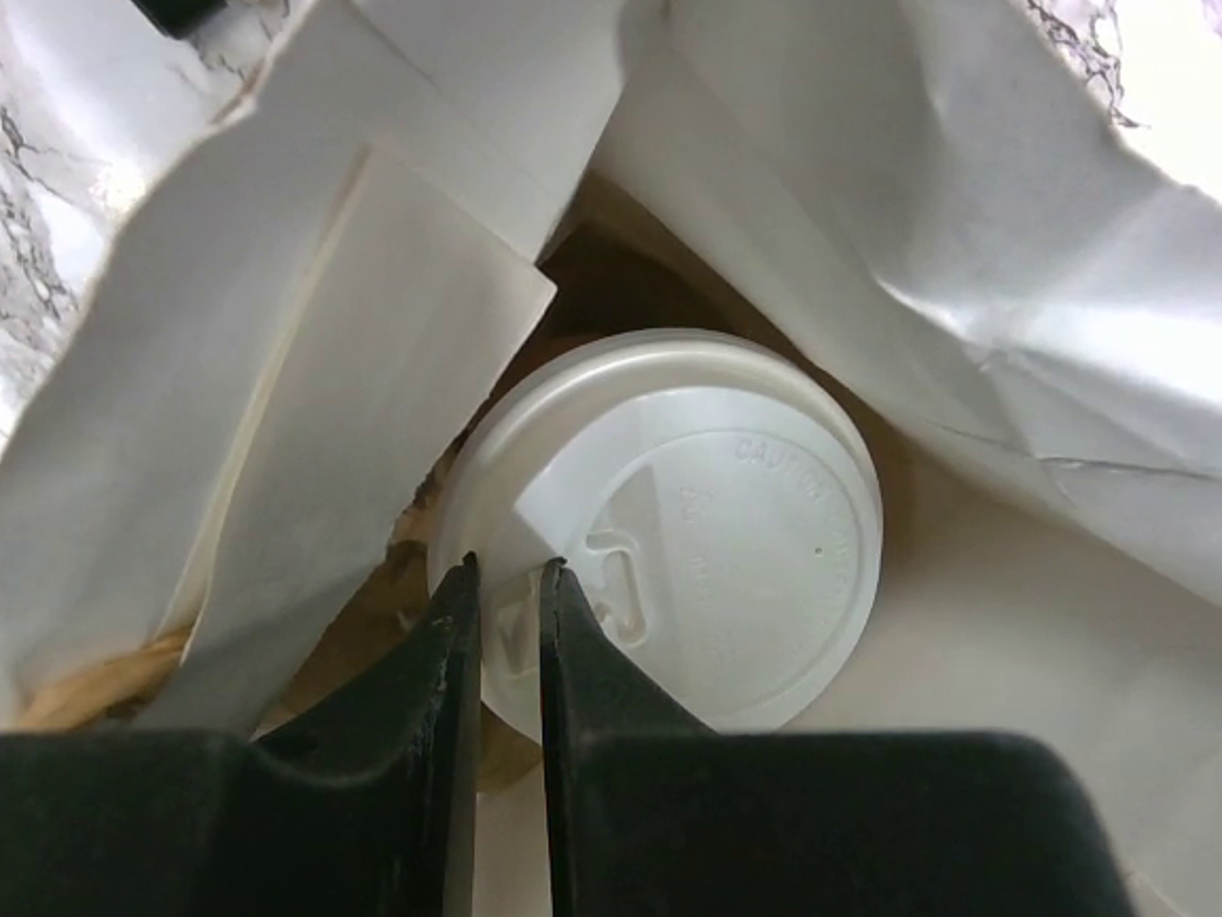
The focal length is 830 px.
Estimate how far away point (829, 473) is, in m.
0.15
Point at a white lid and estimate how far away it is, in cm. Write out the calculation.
Location: (702, 483)
Edge pixels: (433, 540), (880, 524)
Span in the image = √((880 − 433)² + (540 − 524)²) = 447 px
Actual span ≈ 8.4 cm
Depth = focal length × actual span / span in the image = 830 × 8.4 / 447 = 15.6 cm
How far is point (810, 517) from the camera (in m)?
0.15
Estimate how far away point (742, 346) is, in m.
0.15
